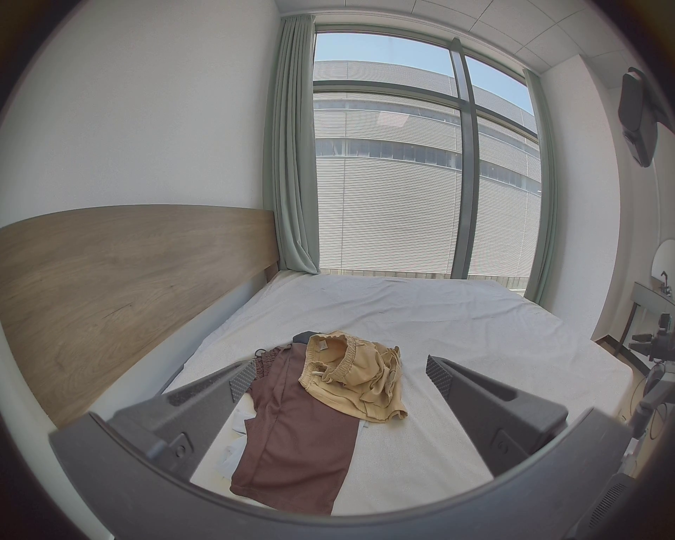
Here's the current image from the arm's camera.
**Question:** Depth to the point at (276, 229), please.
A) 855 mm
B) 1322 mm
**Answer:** B)

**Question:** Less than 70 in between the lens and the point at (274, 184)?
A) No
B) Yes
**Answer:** B)

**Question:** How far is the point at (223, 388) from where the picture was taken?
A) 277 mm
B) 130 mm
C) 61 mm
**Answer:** C)

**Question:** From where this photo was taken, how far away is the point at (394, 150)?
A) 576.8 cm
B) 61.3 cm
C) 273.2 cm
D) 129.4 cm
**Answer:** D)

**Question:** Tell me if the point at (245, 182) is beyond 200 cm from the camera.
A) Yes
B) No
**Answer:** B)

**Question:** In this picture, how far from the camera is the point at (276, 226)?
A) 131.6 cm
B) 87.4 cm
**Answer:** A)

